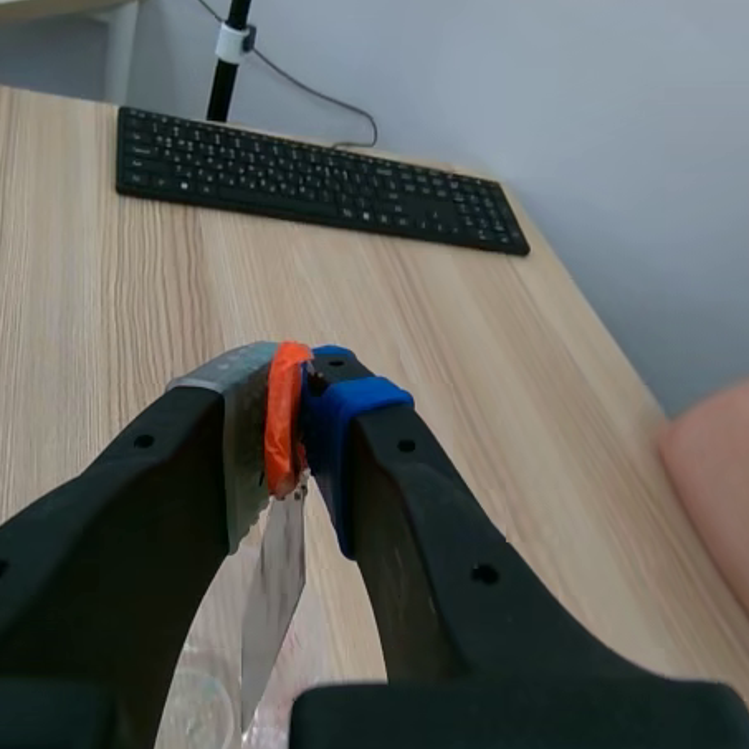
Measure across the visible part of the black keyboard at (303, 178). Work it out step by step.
Actual size: about 40.9 cm
Edges: (115, 150), (511, 210)
Size in pixels = sqrt((511 - 115)^2 + (210 - 150)^2) = 401 px
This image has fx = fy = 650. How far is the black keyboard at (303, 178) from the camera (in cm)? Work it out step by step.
Depth = focal length * actual size / size in pixels = 650 * 40.9 / 401 = 66.3 cm
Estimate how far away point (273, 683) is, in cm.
31.7
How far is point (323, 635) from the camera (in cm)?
34.2
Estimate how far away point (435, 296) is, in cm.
58.4
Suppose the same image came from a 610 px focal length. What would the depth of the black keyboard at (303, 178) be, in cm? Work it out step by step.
Depth = focal length * actual size / size in pixels = 610 * 40.9 / 401 = 62.2 cm
